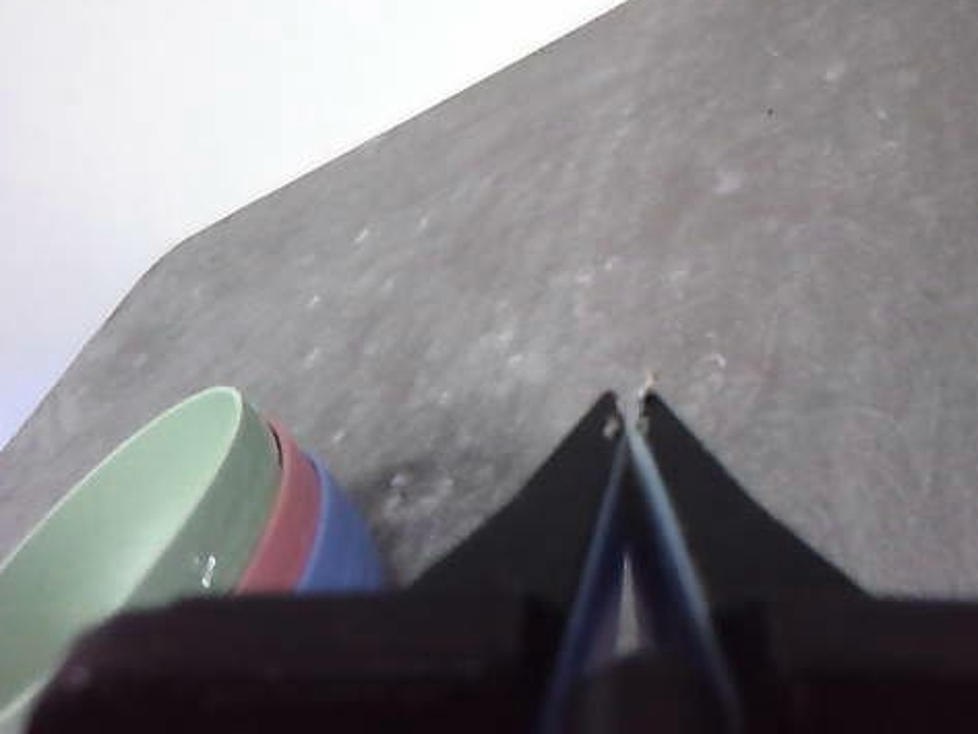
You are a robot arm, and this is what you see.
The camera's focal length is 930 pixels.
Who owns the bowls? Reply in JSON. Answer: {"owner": null, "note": "can't tell from the photo"}
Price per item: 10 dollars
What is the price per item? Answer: 10 dollars
To point directly at the green bowl located at x=106, y=536, which way does the arm need to shift in the wrist camera view, upward or downward? Return JSON. Answer: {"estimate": "down"}
Determine the axial distance between the fingertips and the green bowl located at x=106, y=536. Answer in mm. Return JSON. Answer: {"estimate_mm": 208}
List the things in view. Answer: Stacked bowls, black gripper, grey surface
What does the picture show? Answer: A black gripper points over a mottled grey surface, with a stack of green, red and blue bowls at the left.
Give the lateral move that would center the gripper on the green bowl located at x=106, y=536. Answer in mm. Return JSON. Positive means right. Answer: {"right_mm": -220}
